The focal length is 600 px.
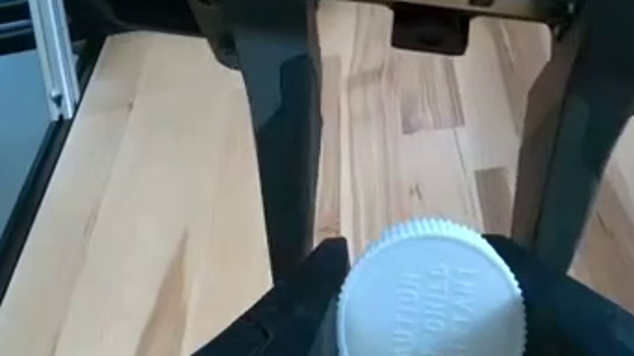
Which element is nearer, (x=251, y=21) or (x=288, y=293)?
(x=288, y=293)

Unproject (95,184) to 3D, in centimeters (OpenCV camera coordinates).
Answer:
(-16.2, 0.4, 45.5)

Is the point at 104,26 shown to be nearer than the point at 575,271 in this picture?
No

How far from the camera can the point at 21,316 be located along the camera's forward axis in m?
0.396

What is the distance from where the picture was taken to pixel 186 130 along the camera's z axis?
1.534 ft

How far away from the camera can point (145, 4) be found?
156mm

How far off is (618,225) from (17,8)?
1.904 feet

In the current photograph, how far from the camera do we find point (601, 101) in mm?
120

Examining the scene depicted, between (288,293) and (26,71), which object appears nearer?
(288,293)

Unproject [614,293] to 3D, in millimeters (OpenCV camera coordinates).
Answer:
(158, 62, 308)

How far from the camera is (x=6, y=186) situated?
1713 mm

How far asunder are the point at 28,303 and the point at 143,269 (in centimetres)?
7.8

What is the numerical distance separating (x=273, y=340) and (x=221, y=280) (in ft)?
1.032

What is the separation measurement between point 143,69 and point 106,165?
108 mm

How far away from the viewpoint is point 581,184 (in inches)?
4.62

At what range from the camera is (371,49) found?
47.5 centimetres

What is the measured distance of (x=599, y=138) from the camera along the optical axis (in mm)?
119

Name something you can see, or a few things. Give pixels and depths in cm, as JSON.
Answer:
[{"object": "white cap", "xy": [429, 319], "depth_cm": 8.1}]
